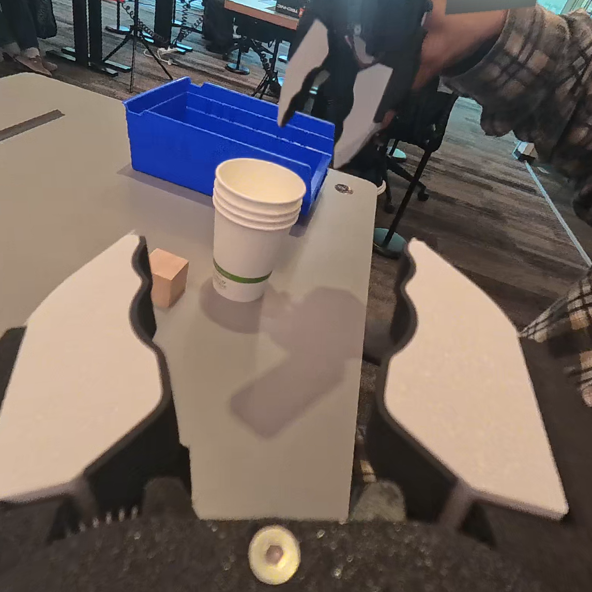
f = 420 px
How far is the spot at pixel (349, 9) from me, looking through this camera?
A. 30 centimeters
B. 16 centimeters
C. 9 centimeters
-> A
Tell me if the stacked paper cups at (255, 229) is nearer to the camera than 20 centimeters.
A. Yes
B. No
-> B
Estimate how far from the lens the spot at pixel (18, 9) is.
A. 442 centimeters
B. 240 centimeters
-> B
